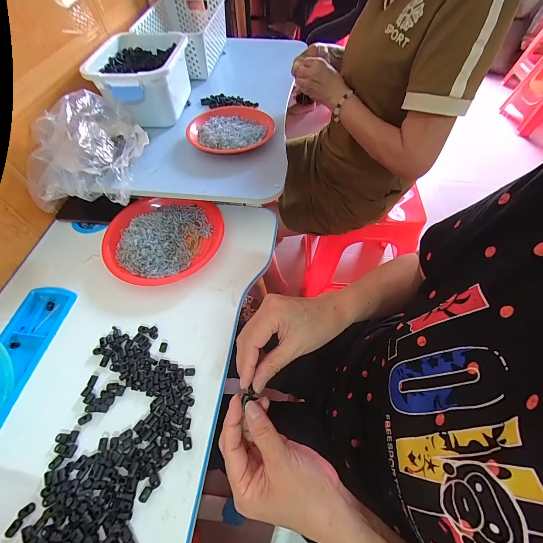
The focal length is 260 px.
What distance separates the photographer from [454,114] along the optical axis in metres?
0.447

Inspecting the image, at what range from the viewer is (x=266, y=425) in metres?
0.238

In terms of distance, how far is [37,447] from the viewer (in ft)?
1.195

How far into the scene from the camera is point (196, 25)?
103.0cm

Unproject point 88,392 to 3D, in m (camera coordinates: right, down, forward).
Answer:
(-0.272, 0.180, 0.396)

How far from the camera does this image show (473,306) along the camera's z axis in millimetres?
211

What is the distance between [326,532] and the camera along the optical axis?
0.679ft

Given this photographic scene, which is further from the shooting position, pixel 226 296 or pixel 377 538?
pixel 226 296

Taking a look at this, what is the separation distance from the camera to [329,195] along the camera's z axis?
0.735m

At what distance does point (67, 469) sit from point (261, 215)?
1.646ft

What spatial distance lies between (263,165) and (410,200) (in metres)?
0.571

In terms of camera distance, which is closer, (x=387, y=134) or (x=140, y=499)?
(x=140, y=499)

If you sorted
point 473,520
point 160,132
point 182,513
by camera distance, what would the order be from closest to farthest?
point 473,520
point 182,513
point 160,132

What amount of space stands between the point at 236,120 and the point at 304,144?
27.3 cm

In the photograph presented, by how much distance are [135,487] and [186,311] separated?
0.238m

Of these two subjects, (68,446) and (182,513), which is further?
(68,446)

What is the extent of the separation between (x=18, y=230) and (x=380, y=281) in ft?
2.239

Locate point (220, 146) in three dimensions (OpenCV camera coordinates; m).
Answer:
(-0.111, -0.274, 0.583)

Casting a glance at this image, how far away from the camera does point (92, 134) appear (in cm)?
51.9

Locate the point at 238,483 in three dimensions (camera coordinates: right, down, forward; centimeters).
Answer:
(-2.7, 17.8, 22.2)

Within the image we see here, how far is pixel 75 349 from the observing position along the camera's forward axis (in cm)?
43.5

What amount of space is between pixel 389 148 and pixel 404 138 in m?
0.029

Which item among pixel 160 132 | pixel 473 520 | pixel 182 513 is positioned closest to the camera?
pixel 473 520
